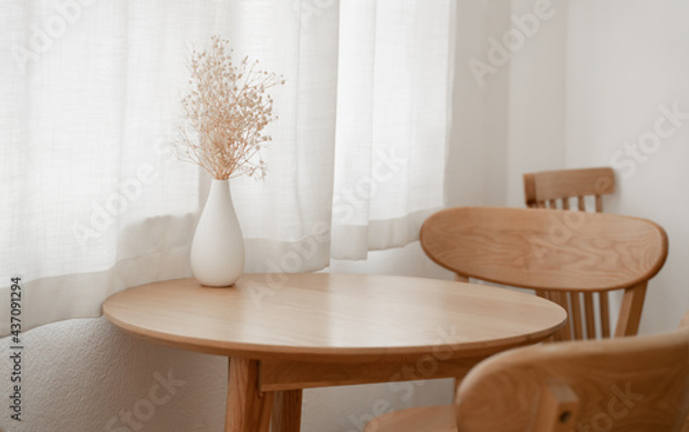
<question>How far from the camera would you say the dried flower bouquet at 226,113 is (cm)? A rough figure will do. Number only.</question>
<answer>204</answer>
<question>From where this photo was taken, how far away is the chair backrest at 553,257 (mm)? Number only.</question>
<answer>2388</answer>
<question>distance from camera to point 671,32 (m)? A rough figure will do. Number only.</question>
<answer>2.74</answer>
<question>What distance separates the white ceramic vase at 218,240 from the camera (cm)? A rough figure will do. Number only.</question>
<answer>204</answer>
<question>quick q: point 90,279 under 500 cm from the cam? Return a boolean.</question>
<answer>True</answer>
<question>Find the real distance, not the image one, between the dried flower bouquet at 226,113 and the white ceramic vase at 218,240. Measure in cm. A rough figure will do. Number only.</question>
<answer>21</answer>
